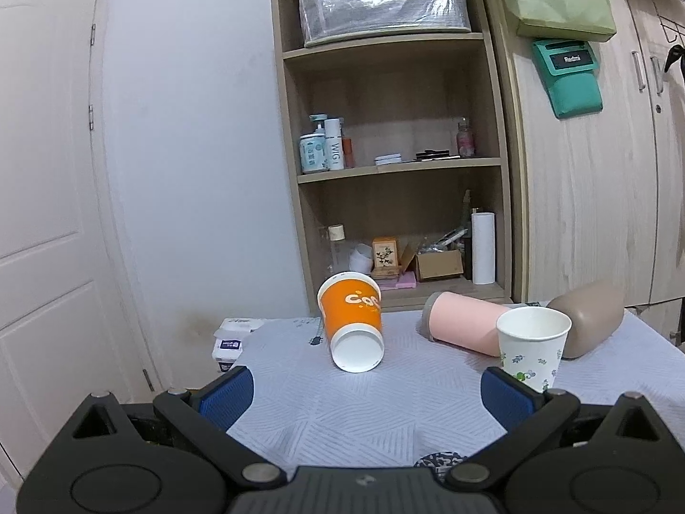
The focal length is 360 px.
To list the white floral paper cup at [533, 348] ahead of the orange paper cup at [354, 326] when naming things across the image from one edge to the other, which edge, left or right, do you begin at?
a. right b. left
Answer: a.
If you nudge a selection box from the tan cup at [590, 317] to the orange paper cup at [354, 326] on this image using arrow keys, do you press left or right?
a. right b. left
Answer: b.
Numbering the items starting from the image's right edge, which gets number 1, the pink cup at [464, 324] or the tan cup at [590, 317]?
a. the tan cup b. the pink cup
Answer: a.
